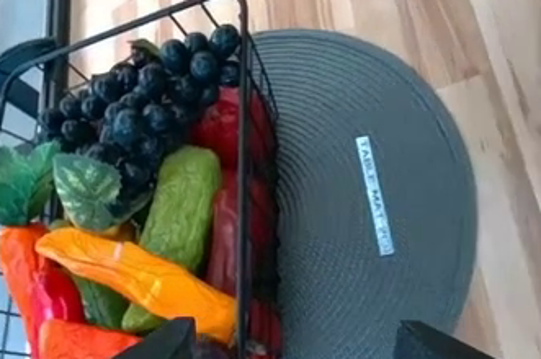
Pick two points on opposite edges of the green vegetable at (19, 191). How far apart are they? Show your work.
Actual span ≈ 5.8 cm
Endpoints: (19, 147), (19, 224)
Span in pixels = 224 - 147 = 77 px
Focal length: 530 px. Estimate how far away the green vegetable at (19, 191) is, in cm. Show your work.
Distance = focal length × actual span / span in pixels = 530 × 5.8 / 77 = 39.9 cm
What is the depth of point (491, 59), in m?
0.379
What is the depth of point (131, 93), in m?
0.333
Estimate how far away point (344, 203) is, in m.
0.397
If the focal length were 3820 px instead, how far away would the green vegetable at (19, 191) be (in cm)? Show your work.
Distance = focal length × actual span / span in pixels = 3820 × 5.8 / 77 = 287.7 cm
